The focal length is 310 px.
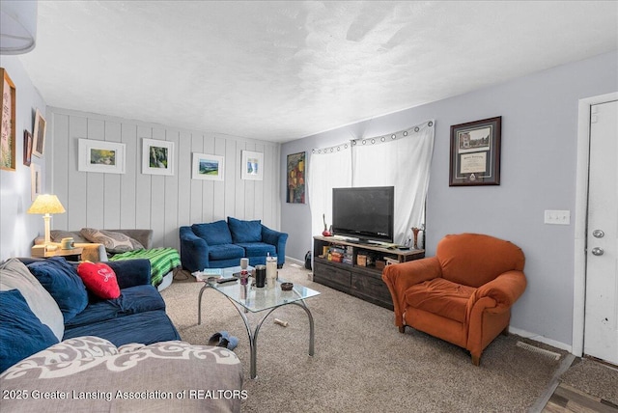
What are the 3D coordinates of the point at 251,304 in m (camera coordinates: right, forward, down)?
(-0.43, 2.30, 0.74)

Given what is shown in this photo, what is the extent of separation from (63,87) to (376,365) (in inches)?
166

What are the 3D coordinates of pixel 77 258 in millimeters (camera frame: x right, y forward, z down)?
(-2383, 3152, 532)

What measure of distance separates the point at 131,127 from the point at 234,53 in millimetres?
3123

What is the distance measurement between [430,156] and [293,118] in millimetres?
1964

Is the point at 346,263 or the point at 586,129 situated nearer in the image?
the point at 586,129

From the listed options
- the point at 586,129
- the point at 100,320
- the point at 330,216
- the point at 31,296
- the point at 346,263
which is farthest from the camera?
the point at 330,216

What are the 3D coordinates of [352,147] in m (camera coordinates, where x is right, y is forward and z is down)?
(0.66, 4.61, -0.89)

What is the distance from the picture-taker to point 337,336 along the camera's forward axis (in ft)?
9.12

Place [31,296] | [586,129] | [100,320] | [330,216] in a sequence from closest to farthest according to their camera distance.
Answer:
1. [31,296]
2. [100,320]
3. [586,129]
4. [330,216]

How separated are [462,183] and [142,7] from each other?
317cm

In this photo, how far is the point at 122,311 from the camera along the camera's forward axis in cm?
222

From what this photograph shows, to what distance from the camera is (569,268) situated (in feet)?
8.47

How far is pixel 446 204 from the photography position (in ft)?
11.3

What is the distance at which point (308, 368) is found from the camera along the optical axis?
225cm

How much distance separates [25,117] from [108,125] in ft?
5.32

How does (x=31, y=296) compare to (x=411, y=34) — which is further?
(x=411, y=34)

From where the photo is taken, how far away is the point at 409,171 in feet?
12.5

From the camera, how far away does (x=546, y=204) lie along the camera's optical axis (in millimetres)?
2713

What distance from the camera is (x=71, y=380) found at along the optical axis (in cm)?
67

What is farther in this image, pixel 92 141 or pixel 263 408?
pixel 92 141

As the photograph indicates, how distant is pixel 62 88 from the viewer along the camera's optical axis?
3.40 m

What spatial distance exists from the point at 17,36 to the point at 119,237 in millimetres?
3823
